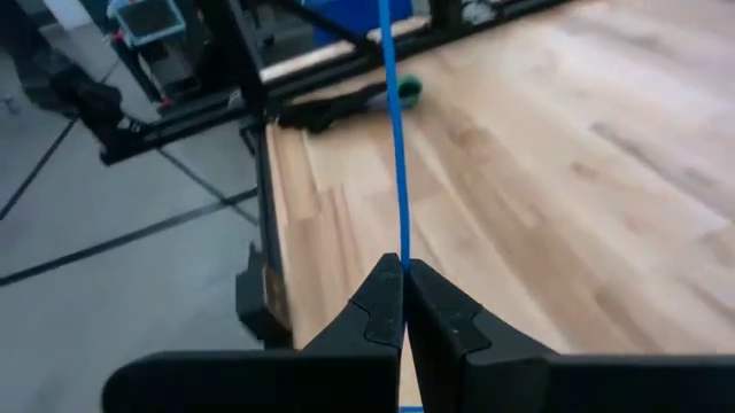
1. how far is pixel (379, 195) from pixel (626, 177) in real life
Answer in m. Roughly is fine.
Approx. 0.24 meters
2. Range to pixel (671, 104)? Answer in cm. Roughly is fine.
Approx. 40 centimeters
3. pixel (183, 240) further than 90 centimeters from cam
Yes
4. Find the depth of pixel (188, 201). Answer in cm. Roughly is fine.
Approx. 183 centimeters
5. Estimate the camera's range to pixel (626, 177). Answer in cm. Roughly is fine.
Approx. 35 centimeters
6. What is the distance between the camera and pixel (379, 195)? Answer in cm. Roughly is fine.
Approx. 41 centimeters
